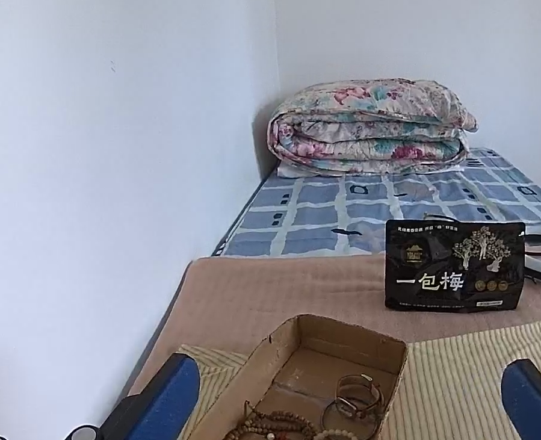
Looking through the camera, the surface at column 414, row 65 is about 153.5 centimeters away.
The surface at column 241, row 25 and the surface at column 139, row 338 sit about 96.9 centimeters from each other.
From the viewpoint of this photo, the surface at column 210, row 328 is 59.7 centimeters away.
